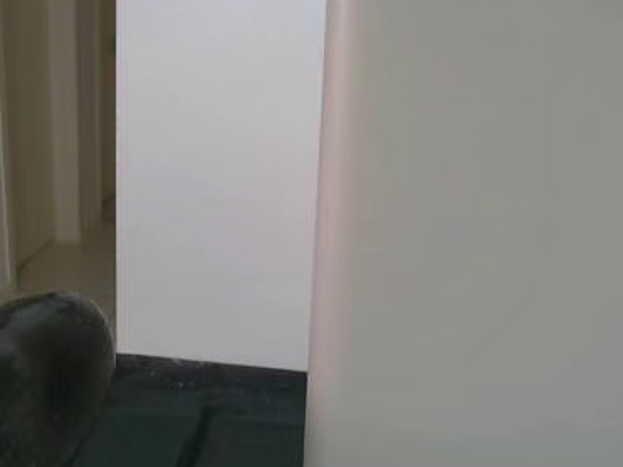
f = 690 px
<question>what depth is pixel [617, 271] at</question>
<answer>2.5 inches.</answer>
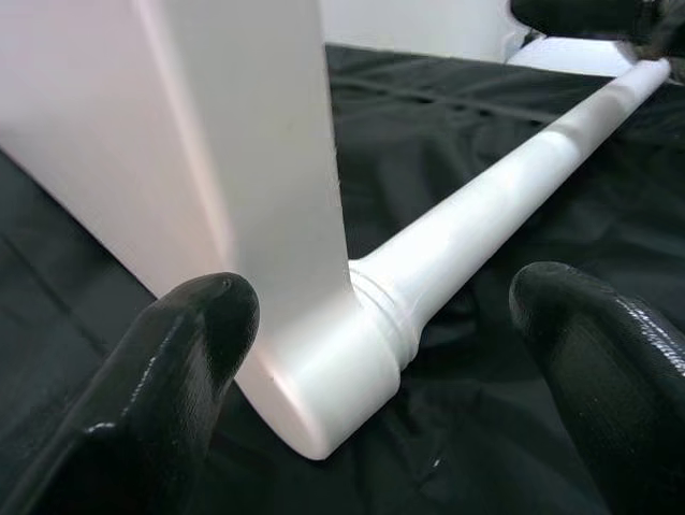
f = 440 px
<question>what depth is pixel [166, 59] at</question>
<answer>2.8 inches.</answer>
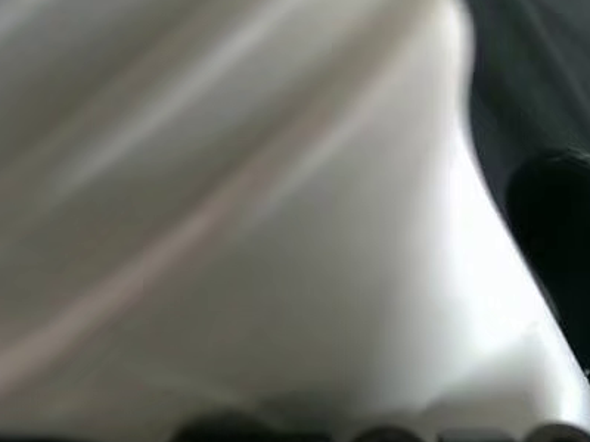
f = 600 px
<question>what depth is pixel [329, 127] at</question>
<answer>2.5 inches.</answer>
